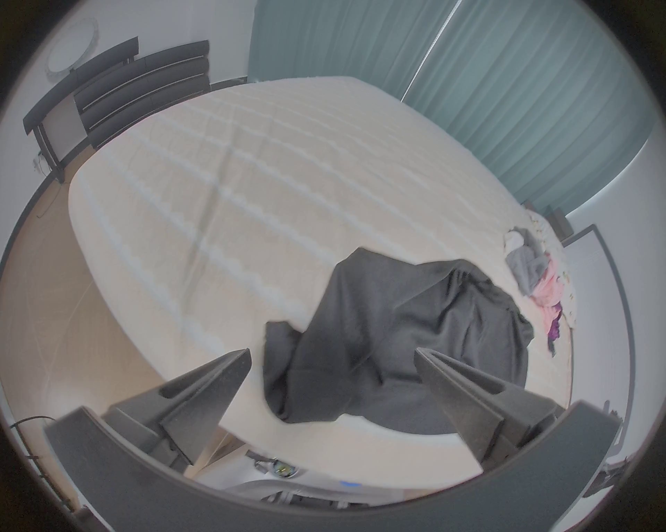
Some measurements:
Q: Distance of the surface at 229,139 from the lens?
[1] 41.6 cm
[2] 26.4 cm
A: 2
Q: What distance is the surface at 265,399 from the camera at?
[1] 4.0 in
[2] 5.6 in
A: 2
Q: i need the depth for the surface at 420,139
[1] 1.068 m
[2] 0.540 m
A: 2
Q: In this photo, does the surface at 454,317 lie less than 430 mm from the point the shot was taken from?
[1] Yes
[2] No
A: 1
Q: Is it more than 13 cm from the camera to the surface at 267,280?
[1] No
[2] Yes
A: 2
